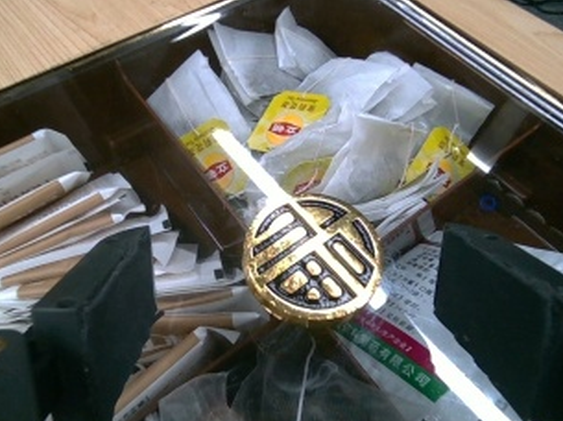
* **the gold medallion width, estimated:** 3.1 cm
